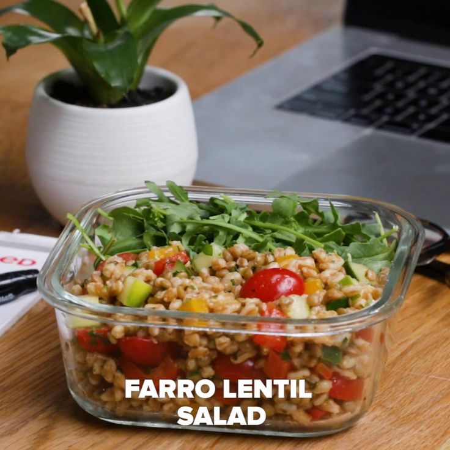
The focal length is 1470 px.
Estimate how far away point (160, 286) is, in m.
0.625
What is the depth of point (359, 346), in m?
0.609
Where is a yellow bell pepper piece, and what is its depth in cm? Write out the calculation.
Pixel: (164, 252)
Endpoints: (148, 255), (180, 249)
Size in pixels = sqrt((180 - 148)**2 + (255 - 249)**2) = 33 px
Physical size ~ 1.4 cm
Distance = focal length * physical size / size in pixels = 1470 * 1.4 / 33 = 62.4 cm
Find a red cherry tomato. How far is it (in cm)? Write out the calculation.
Pixel: (272, 285)
Endpoints: (241, 289), (302, 281)
Size in pixels = sqrt((302 - 241)**2 + (289 - 281)**2) = 62 px
Physical size ~ 2.7 cm
Distance = focal length * physical size / size in pixels = 1470 * 2.7 / 62 = 64.0 cm
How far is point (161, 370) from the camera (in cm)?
61.1
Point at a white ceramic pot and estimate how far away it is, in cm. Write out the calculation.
Pixel: (108, 144)
Endpoints: (27, 161), (194, 126)
Size in pixels = sqrt((194 - 27)**2 + (161 - 126)**2) = 171 px
Physical size ~ 9.1 cm
Distance = focal length * physical size / size in pixels = 1470 * 9.1 / 171 = 78.2 cm
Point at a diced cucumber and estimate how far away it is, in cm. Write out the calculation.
Pixel: (134, 292)
Endpoints: (121, 302), (145, 282)
Size in pixels = sqrt((145 - 121)**2 + (302 - 282)**2) = 31 px
Physical size ~ 1.3 cm
Distance = focal length * physical size / size in pixels = 1470 * 1.3 / 31 = 61.6 cm
